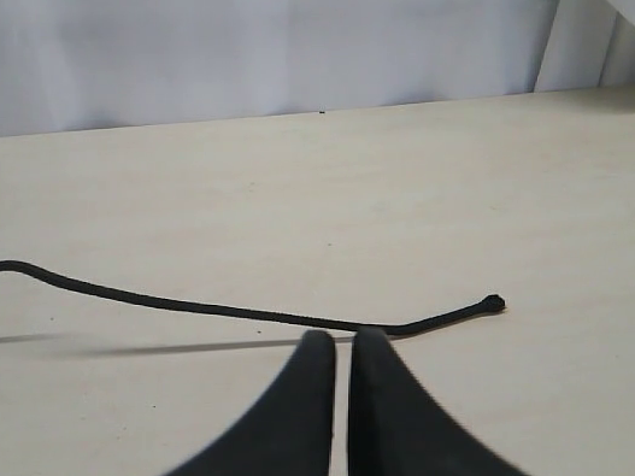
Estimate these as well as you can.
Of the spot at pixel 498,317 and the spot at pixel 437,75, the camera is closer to the spot at pixel 498,317.
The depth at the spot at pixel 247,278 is 451 mm.
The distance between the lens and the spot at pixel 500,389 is 357 mm.
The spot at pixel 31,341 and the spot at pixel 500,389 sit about 303 mm from each other.
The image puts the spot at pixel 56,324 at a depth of 413 mm.
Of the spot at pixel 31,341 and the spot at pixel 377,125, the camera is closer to the spot at pixel 31,341.
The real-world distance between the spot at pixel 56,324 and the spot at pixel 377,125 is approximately 416 mm.
